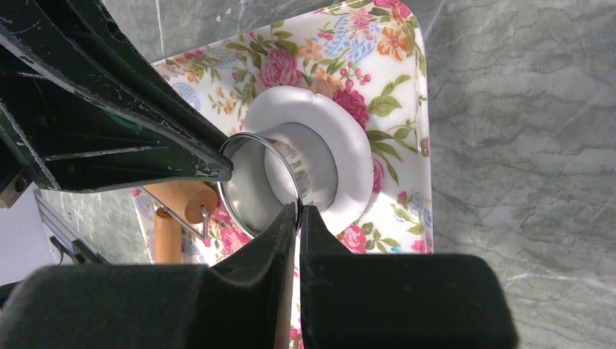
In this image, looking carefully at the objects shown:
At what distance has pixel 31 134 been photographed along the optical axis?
126 millimetres

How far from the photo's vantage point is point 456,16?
0.405ft

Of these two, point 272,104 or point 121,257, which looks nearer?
point 272,104

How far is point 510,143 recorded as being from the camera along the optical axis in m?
0.125

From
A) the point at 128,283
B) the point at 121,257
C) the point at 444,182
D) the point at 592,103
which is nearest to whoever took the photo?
the point at 128,283

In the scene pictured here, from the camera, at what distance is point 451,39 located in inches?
5.00

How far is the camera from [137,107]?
0.438ft

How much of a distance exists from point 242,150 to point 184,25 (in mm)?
117

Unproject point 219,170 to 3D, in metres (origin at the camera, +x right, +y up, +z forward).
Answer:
(-0.049, 0.001, 0.165)

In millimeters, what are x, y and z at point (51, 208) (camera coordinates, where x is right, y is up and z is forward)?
(-518, -70, 616)

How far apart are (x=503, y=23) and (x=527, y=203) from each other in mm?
71

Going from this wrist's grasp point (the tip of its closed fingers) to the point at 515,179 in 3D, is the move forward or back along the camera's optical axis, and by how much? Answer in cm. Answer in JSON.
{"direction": "back", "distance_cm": 2.2}

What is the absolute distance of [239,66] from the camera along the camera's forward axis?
0.648 feet

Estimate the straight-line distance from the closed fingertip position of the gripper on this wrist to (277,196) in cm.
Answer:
3.8

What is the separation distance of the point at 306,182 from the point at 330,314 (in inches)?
4.95

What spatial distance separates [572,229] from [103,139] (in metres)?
0.203

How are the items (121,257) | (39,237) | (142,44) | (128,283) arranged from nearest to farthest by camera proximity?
(128,283)
(142,44)
(121,257)
(39,237)

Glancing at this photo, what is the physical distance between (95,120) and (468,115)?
16.2 centimetres

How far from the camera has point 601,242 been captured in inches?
4.59

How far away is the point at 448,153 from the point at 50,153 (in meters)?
0.174

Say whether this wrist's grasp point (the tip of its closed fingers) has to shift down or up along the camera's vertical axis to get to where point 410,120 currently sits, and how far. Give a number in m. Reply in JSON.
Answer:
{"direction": "up", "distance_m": 0.043}

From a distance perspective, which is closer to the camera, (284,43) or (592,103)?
(592,103)

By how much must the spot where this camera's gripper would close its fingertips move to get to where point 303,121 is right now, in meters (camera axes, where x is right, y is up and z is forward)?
(0.000, 0.045, 0.016)

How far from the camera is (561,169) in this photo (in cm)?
11.8

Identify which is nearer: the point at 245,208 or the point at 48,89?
the point at 48,89

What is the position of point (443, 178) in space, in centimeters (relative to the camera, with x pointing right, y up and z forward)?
(6.0, -0.2, 14.4)

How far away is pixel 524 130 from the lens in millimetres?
121
